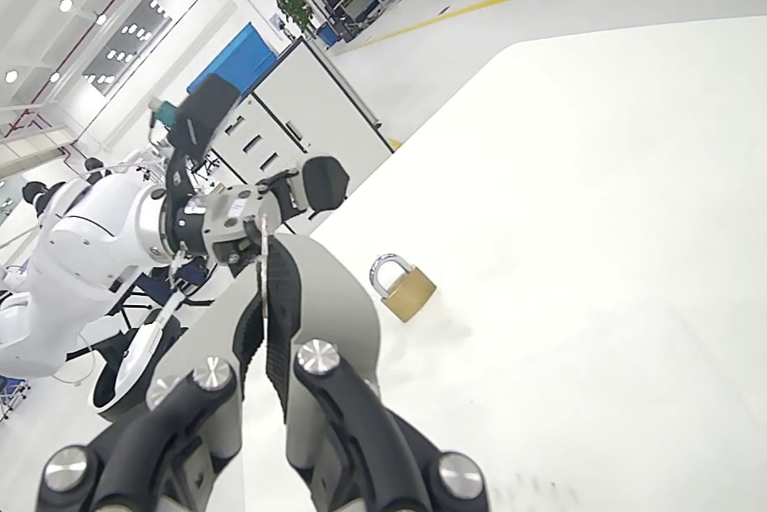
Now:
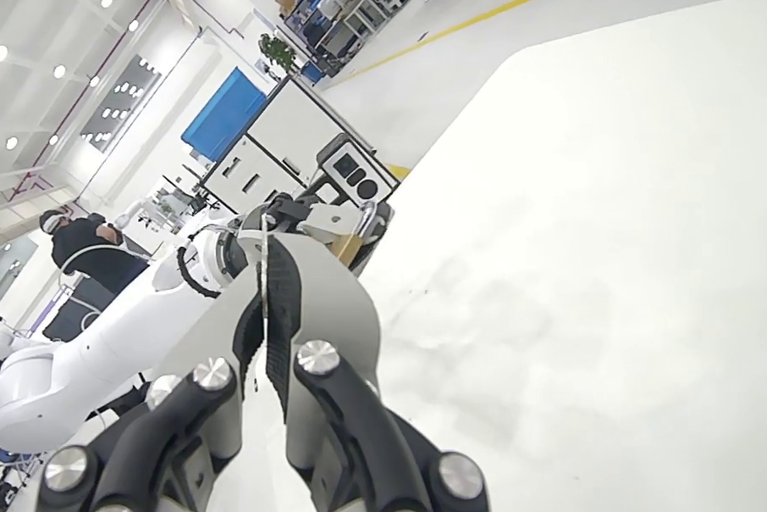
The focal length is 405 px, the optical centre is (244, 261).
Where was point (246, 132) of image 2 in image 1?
[253, 91]
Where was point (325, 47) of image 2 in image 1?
[344, 10]
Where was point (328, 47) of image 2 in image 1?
[348, 9]
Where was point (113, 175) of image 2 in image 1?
[113, 120]
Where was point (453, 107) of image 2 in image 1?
[462, 88]
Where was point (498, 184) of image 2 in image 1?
[473, 168]
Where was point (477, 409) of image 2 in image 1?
[417, 356]
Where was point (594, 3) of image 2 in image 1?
out of view
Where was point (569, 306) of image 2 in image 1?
[506, 277]
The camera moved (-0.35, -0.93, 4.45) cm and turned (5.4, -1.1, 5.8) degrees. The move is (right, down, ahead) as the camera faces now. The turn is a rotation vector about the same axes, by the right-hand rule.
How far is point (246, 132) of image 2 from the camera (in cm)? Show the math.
Match in image 1: (253, 91)
Lens distortion: small
Without the rotation = (253, 91) rotated by (-5.4, 1.1, -5.8) degrees = (246, 134)
Parallax in y = 134 - 132 = 2 px, too small to triangulate
Depth by eye ≈ 203.6 cm
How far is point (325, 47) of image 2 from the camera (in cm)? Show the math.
Match in image 1: (344, 10)
Lens distortion: small
Without the rotation = (344, 10) rotated by (-5.4, 1.1, -5.8) degrees = (324, 51)
Parallax in y = 51 - 47 = 4 px, too small to triangulate
Depth by eye ≈ 532.4 cm
